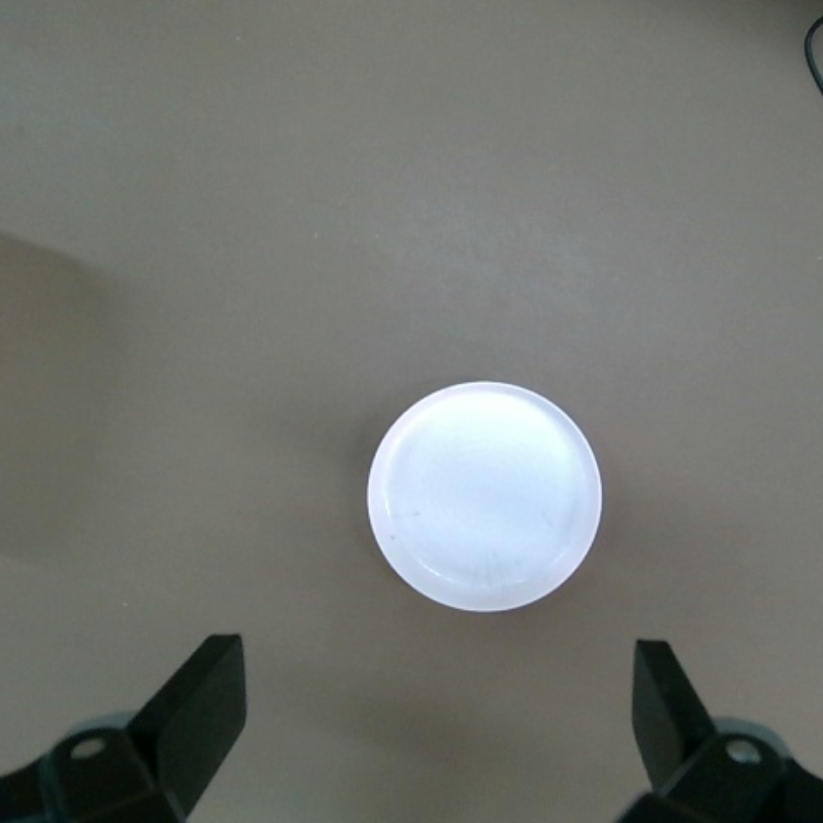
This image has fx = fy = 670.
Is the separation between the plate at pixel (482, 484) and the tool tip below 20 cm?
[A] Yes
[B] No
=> [B] No
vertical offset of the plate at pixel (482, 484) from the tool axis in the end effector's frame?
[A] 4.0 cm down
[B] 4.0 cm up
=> [A] 4.0 cm down
